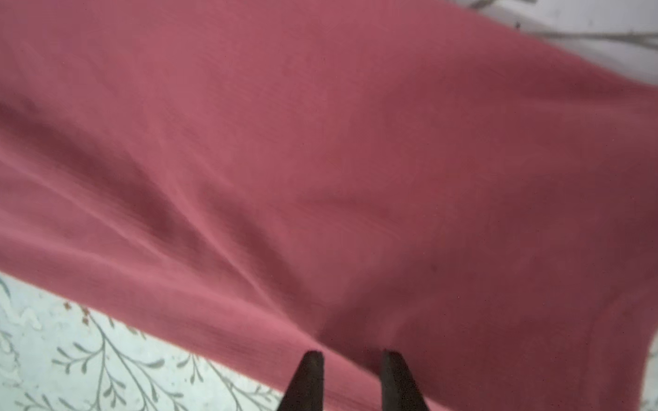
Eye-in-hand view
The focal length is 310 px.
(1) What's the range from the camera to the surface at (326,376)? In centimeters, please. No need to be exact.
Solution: Approximately 12 cm.
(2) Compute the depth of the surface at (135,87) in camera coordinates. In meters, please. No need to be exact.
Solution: Its depth is about 0.11 m.
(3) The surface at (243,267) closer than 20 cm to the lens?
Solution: yes
